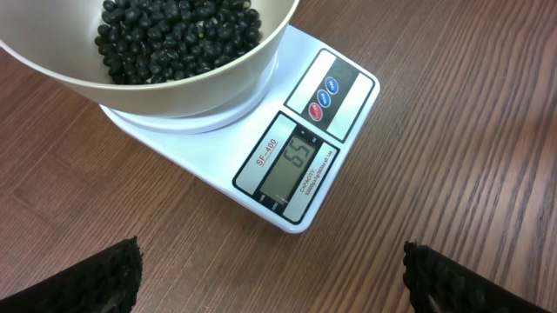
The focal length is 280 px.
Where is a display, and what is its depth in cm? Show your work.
Position in the image: (283, 177)
Edge pixels: (271, 197), (305, 142)
Span in the image = sqrt((305 - 271)^2 + (197 - 142)^2) = 65 px
Physical span ≈ 5.0 cm
Depth = focal length * physical span / span in the image = 280 * 5.0 / 65 = 21.5 cm
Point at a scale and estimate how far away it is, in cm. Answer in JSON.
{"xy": [265, 146], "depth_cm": 20.8}
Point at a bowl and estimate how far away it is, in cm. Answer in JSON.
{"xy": [49, 34], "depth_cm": 17.1}
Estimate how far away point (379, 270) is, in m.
0.209
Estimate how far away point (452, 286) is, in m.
0.074
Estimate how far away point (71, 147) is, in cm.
21.8
